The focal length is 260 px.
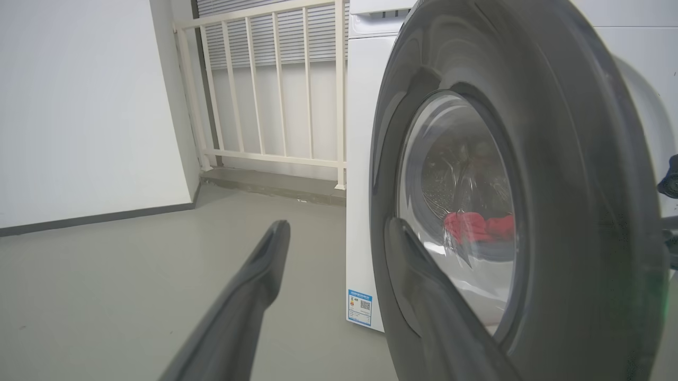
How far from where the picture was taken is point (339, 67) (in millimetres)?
1068

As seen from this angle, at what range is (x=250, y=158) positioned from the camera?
4.750 feet

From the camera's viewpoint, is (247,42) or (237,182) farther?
(237,182)

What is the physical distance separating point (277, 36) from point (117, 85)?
0.74 meters

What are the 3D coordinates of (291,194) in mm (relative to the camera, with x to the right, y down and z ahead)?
(-259, 57, 1423)

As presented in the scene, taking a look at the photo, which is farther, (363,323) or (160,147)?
(160,147)

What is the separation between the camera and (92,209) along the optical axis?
1.27m

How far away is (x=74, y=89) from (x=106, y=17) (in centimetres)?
33.9

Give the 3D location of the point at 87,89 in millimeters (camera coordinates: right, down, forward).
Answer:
(-1094, -414, 1071)

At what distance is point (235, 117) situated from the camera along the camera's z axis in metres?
1.38

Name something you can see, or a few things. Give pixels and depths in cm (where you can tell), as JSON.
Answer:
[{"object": "white wall", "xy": [79, 106], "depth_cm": 108.4}, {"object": "pale railing", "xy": [264, 80], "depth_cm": 127.4}, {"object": "window", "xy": [477, 227]}, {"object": "door", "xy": [556, 158]}]

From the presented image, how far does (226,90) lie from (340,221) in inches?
36.61

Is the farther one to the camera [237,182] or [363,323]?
[237,182]

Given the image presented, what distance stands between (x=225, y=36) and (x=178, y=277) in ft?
3.58

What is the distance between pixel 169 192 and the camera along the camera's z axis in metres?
1.35

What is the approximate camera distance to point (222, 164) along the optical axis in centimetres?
165.7

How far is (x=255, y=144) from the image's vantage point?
1.44 metres

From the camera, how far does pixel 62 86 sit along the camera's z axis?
3.408 feet
